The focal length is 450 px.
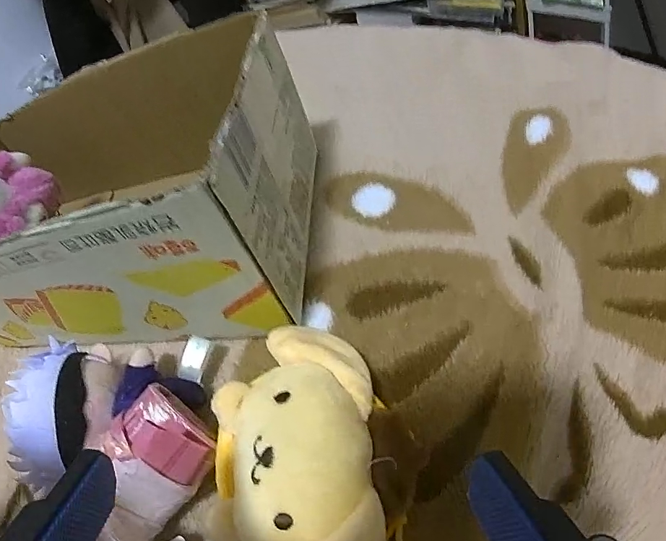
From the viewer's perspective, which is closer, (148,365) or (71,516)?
(71,516)

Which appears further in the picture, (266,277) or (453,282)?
(453,282)

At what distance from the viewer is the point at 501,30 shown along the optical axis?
0.91 metres

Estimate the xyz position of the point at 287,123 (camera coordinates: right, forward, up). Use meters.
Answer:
(-0.023, 0.230, 0.079)

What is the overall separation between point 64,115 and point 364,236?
8.97 inches

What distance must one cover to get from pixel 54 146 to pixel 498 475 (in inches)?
13.87

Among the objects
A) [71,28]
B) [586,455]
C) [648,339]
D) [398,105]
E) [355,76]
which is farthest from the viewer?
[71,28]

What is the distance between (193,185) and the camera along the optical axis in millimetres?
137

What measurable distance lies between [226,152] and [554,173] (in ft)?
0.60

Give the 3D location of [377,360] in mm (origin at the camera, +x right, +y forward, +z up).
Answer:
(21, 207, -42)

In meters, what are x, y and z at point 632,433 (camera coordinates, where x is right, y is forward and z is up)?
(0.134, 0.154, -0.065)

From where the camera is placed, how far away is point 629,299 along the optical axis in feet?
0.63

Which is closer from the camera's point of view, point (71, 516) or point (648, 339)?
point (71, 516)

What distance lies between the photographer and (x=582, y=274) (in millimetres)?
196

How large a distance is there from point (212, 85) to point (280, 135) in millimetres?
76

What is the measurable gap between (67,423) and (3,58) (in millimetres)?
1320

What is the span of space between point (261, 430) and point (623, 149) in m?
0.29

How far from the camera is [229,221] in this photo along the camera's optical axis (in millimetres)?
153

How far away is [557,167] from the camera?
231mm

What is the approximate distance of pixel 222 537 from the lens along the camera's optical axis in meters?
0.14

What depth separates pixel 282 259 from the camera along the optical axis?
204mm

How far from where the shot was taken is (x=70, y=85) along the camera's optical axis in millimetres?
246

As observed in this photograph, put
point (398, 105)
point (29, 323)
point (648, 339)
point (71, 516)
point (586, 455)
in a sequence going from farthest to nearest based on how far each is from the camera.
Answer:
point (398, 105) > point (29, 323) > point (648, 339) > point (586, 455) > point (71, 516)
